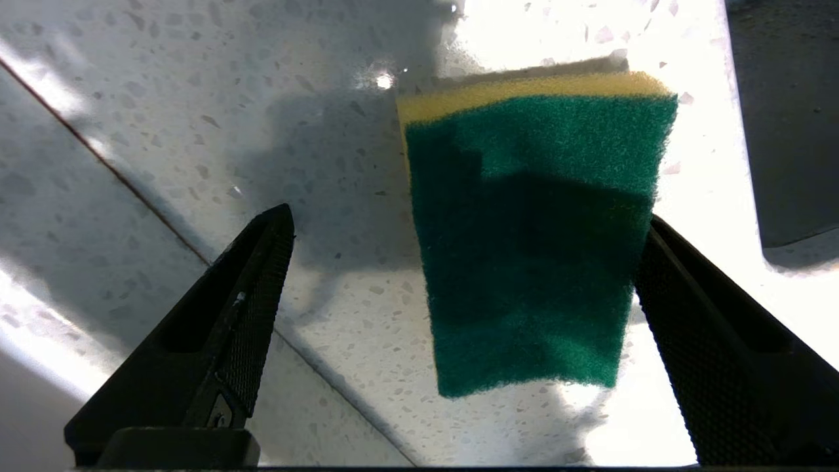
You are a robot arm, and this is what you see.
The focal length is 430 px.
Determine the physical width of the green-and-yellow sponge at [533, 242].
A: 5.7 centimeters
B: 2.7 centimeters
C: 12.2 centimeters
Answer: A
